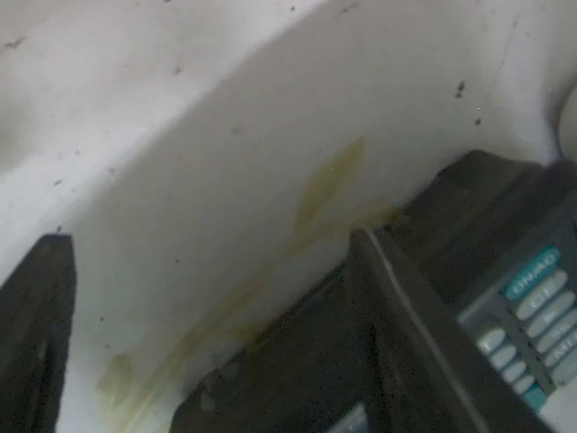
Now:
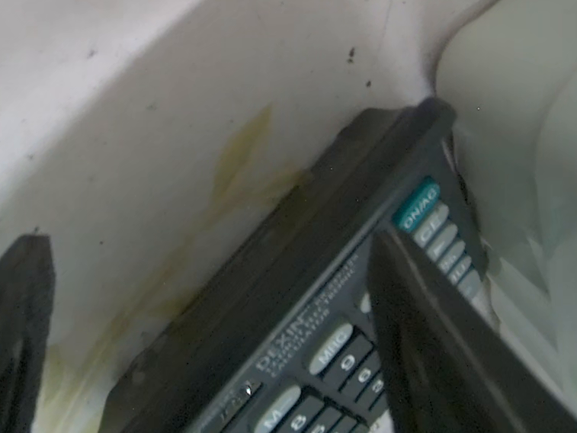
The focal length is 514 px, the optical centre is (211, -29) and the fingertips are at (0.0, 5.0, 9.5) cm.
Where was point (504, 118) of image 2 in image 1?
out of view
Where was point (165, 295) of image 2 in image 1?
[239, 320]
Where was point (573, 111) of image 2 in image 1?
out of view
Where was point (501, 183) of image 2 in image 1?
out of view
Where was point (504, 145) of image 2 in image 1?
out of view
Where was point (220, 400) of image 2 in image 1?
out of view
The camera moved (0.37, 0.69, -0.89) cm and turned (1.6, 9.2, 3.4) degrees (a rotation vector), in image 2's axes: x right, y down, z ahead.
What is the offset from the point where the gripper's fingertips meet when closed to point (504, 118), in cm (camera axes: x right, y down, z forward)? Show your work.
Same point in image 1: out of view, so can't triangulate
Depth by eye ≈ 14.8 cm
Right of the camera ≈ 8.4 cm
Down from the camera ≈ 4.0 cm
From the fingertips = (right, down, depth) - fingertips = (8.4, 4.0, 14.8) - (0.0, 5.0, 9.5) = (8.4, -1.0, 5.3) cm
Between the fingers? no
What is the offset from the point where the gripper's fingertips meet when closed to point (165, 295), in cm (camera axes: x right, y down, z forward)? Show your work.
Same point in image 1: (239, 320)
Lens distortion: small
With the camera's turn undone = (239, 320) rotated by (-1.6, -9.2, -3.4) degrees = (178, 342)
Parallax in y = 342 - 295 = 47 px
Pixels from centre = 342 - (-29) = 371 px
Depth = (focal length × move down - pixels from centre × move ahead) / parallax = (514 × 0.69 - 371 × (-0.89)) / 47 = (354.66 - (-330.19)) / 47 = 684.85 / 47 = 14.6 cm
Right of the camera ≈ -1.3 cm
Down from the camera ≈ 8.6 cm
From the fingertips = (right, down, depth) - fingertips = (-1.3, 8.6, 14.6) - (0.0, 5.0, 9.5) = (-1.3, 3.6, 5.1) cm
Between the fingers? no
